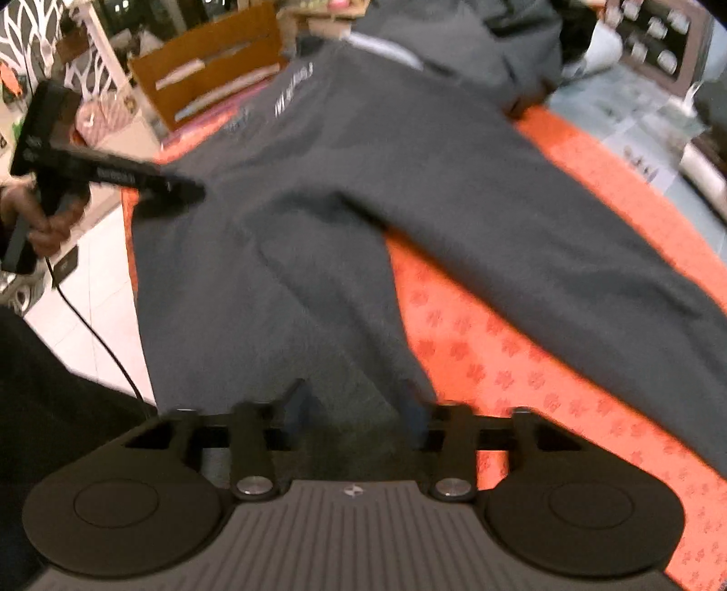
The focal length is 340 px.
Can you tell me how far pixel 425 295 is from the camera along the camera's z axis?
23.0 centimetres

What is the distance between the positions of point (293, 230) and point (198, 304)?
0.091 m

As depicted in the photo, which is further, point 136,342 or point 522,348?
point 136,342

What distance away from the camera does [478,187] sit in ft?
0.822

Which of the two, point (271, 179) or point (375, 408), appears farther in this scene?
point (271, 179)

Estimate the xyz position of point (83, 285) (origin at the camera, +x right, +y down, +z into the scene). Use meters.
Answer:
(-1.537, -0.130, 1.467)

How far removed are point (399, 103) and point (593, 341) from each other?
26.6cm

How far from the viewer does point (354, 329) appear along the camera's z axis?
0.654ft

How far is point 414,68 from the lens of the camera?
0.929 ft

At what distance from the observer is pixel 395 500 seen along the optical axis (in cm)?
5.4

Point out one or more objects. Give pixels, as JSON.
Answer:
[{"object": "desk", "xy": [636, 105]}]

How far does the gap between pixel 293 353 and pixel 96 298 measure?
1.764 m

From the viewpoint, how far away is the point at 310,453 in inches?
6.62

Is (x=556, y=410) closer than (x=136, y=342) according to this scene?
Yes

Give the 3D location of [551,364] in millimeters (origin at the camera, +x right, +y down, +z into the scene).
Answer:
(128, 36, 193)

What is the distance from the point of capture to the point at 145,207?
0.304 meters

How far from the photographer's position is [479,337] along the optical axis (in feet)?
0.691

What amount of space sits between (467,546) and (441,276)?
0.208 m
